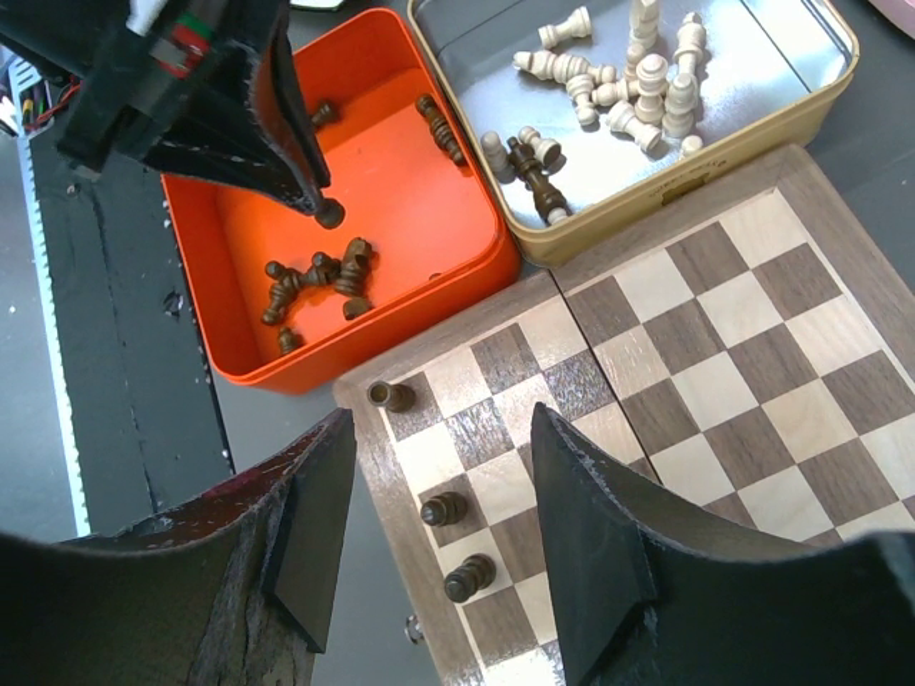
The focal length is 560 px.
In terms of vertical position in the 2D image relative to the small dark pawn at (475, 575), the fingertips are further up.
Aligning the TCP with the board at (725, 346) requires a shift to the right.
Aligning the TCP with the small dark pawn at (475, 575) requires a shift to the right.
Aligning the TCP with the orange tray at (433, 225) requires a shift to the left.
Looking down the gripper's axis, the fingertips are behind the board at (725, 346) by 3.8 in.
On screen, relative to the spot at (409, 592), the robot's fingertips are higher.
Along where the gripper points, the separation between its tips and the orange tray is 8.3 in.
